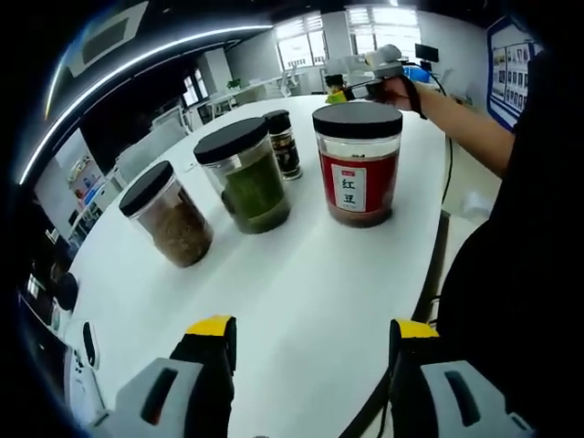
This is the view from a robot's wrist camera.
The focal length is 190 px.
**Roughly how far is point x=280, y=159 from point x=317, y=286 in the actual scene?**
approx 18.6 cm

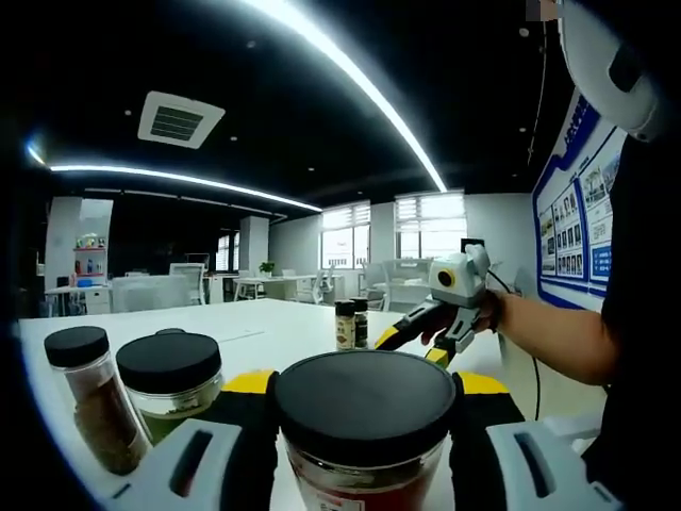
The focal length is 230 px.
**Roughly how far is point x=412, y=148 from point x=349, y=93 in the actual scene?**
approx 125.5 cm

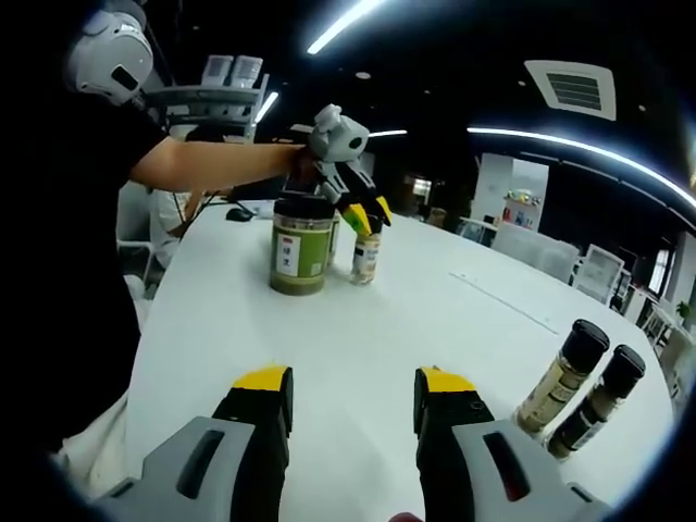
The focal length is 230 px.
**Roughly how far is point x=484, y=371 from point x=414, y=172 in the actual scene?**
approx 568.3 cm

